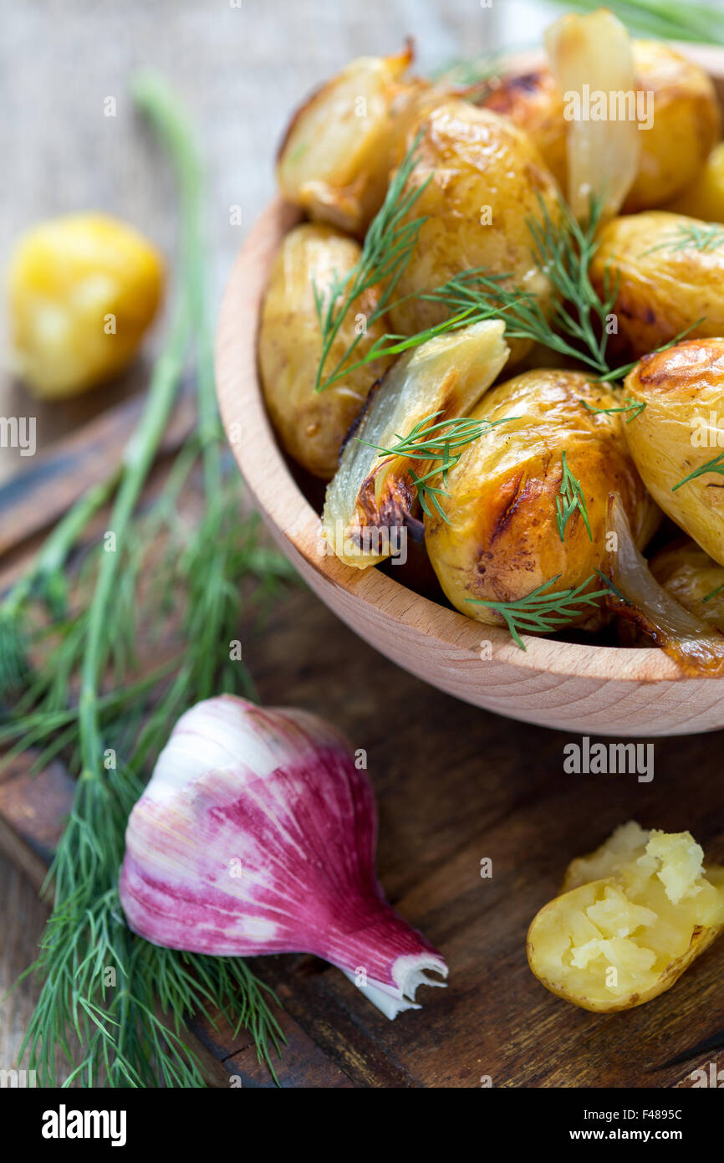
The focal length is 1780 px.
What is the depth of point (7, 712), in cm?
40.4
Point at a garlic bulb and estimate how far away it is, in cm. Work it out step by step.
Pixel: (268, 852)
Endpoints: (161, 751), (417, 1007)
Size in pixels = sqrt((417 - 161)^2 + (1007 - 751)^2) = 362 px
Physical size: about 7.0 cm
Depth = focal length * physical size / size in pixels = 1780 * 7.0 / 362 = 34.4 cm
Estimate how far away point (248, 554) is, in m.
0.424
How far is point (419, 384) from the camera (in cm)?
32.2
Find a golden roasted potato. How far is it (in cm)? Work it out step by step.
Pixel: (527, 494)
Endpoints: (472, 616), (593, 383)
Size in pixels = sqrt((593 - 472)^2 + (616 - 383)^2) = 263 px
Physical size: about 4.6 cm
Depth = focal length * physical size / size in pixels = 1780 * 4.6 / 263 = 31.1 cm
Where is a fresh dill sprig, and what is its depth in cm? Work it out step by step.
Pixel: (372, 268)
Endpoints: (316, 388), (420, 130)
Size in pixels = sqrt((420 - 316)^2 + (388 - 130)^2) = 278 px
Physical size: about 5.3 cm
Depth = focal length * physical size / size in pixels = 1780 * 5.3 / 278 = 33.9 cm
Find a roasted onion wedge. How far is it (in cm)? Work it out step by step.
Pixel: (392, 417)
Endpoints: (333, 550), (487, 320)
Size in pixels = sqrt((487 - 333)^2 + (550 - 320)^2) = 277 px
Physical size: about 5.0 cm
Depth = focal length * physical size / size in pixels = 1780 * 5.0 / 277 = 32.1 cm
